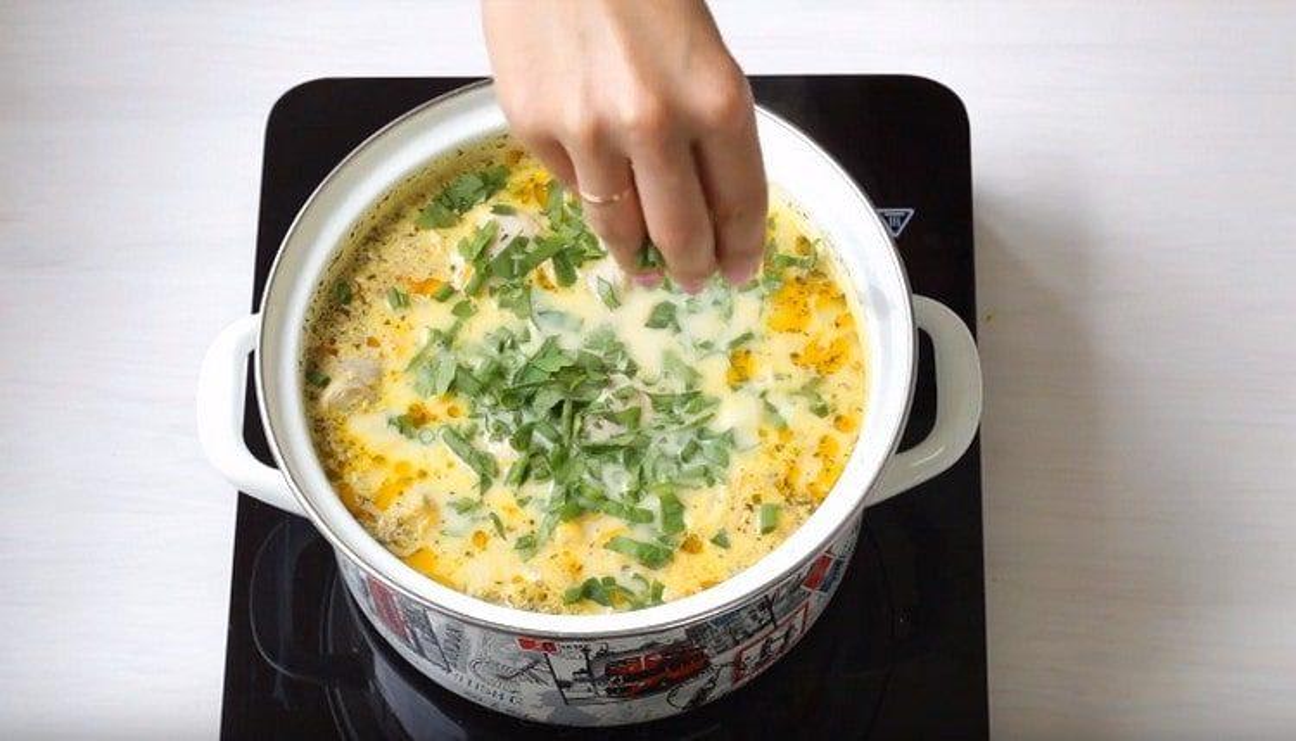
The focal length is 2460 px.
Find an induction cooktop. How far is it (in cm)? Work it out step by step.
Location: (885, 582)
Edges: (232, 588), (932, 411)
Size in pixels = √((932 − 232)² + (588 − 411)²) = 722 px
Physical size ≈ 28.1 cm
Distance = focal length × physical size / size in pixels = 2460 × 28.1 / 722 = 95.7 cm
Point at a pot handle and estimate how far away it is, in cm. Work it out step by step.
Location: (947, 401)
Edges: (921, 482), (958, 315)
Size in pixels = √((958 − 921)² + (482 − 315)²) = 171 px
Physical size ≈ 6.2 cm
Distance = focal length × physical size / size in pixels = 2460 × 6.2 / 171 = 89.2 cm
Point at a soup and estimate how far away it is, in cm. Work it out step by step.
Location: (571, 398)
Edges: (306, 346), (851, 444)
Size in pixels = √((851 − 306)² + (444 − 346)²) = 554 px
Physical size ≈ 20.1 cm
Distance = focal length × physical size / size in pixels = 2460 × 20.1 / 554 = 89.3 cm
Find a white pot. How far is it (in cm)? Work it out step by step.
Location: (641, 638)
Edges: (199, 424), (939, 472)
Size in pixels = √((939 − 199)² + (472 − 424)²) = 742 px
Physical size ≈ 26.4 cm
Distance = focal length × physical size / size in pixels = 2460 × 26.4 / 742 = 87.5 cm
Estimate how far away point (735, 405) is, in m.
0.894
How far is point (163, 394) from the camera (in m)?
1.024
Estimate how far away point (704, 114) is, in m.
0.723
